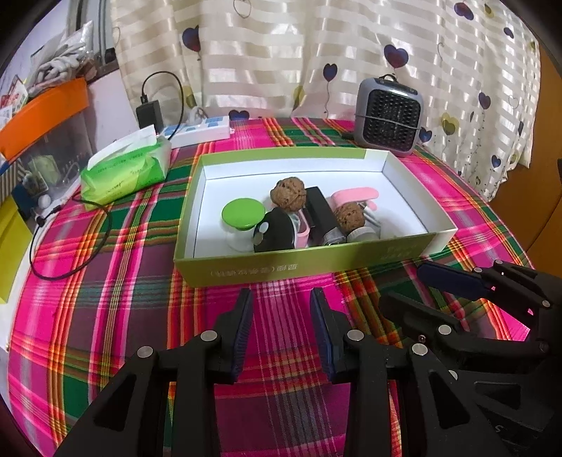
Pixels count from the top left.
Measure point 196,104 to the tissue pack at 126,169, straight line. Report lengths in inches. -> 10
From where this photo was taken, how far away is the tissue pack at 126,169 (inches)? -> 9
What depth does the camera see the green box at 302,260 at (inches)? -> 6
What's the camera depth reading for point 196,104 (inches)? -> 15
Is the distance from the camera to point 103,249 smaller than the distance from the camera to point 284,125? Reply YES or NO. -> YES
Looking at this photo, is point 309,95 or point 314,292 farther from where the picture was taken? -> point 309,95
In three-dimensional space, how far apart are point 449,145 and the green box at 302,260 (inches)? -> 28
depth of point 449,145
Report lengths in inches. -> 20
